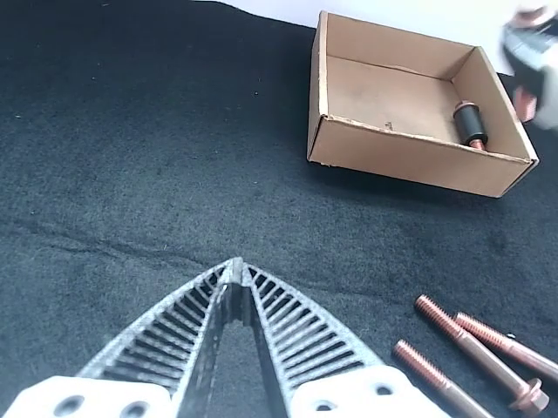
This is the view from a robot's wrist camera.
Operator: Of the spot at pixel <36, 156> and the spot at pixel <241, 398>, which lies nearer to the camera?
Robot: The spot at pixel <241, 398>
Operator: Taking depth into account, what's the distance between the box at pixel <410, 162> and the bolts at pixel <476, 343>? (in cm)
Robot: Around 11.8 cm
Operator: What's the camera's distance to the bolts at pixel <476, 343>? (in cm)
Robot: Around 20.3 cm
